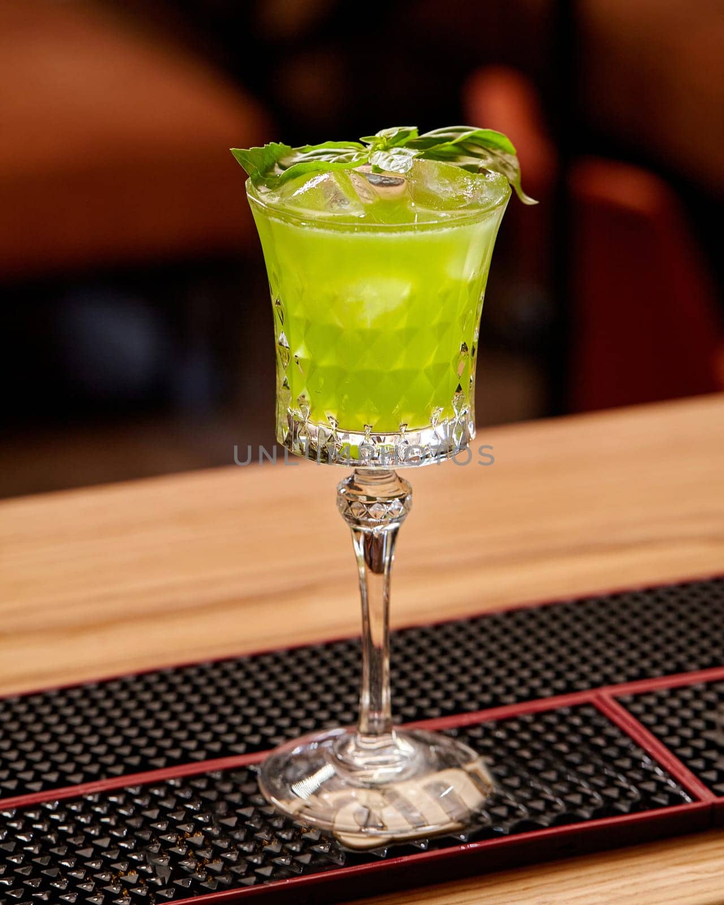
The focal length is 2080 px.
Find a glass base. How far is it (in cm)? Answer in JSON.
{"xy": [378, 785], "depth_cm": 69.4}
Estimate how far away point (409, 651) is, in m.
0.789
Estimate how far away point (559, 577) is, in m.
0.855
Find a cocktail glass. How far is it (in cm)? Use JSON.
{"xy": [378, 420], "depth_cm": 66.3}
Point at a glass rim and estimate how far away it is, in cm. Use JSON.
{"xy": [373, 225], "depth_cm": 62.7}
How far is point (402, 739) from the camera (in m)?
0.717
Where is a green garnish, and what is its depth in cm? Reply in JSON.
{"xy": [388, 153], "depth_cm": 63.8}
